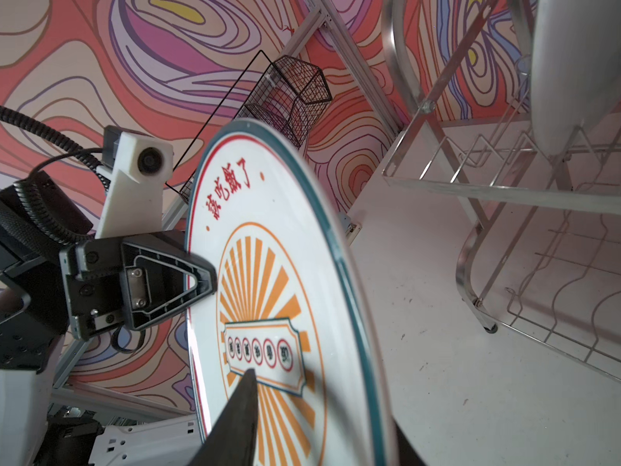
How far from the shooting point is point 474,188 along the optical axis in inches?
5.94

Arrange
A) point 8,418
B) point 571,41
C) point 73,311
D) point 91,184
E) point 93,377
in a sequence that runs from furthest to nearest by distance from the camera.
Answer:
point 93,377 > point 91,184 > point 8,418 > point 73,311 > point 571,41

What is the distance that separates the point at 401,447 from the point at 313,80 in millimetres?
710

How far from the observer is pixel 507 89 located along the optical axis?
55.7cm

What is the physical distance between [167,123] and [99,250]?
469 millimetres

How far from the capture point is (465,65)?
0.572 meters

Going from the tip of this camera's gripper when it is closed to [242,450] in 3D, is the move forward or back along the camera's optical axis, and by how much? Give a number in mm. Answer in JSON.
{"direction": "back", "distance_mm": 32}

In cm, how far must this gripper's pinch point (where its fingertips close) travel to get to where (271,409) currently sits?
2.5

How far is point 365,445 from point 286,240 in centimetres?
5.5

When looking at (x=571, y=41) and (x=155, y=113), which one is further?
(x=155, y=113)

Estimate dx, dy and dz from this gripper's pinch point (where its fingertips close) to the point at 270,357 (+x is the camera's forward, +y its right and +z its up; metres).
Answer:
(0.015, -0.011, 0.001)

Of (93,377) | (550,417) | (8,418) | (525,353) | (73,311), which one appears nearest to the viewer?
(73,311)

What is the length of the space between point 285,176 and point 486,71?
26.41 inches

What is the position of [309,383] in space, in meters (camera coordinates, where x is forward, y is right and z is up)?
(0.084, -0.001, -0.045)

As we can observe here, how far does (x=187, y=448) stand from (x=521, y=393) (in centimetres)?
45.9

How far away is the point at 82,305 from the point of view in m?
0.176

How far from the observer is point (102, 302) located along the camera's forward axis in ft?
0.610

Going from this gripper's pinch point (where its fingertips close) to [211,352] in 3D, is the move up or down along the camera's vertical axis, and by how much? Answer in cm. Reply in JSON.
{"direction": "down", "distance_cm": 2.6}

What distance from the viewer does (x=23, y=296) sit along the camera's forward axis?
21.5cm

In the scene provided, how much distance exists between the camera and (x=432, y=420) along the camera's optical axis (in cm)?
38.4

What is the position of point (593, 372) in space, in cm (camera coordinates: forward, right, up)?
(31.3, 32.1, -14.8)

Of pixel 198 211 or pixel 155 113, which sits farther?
pixel 155 113

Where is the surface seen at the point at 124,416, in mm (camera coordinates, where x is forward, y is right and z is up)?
(612, -451, -417)

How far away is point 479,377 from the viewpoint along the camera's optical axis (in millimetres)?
375

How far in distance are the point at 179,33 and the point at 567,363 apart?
0.808m

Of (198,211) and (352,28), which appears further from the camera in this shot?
(352,28)

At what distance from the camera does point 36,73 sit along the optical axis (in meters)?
0.433
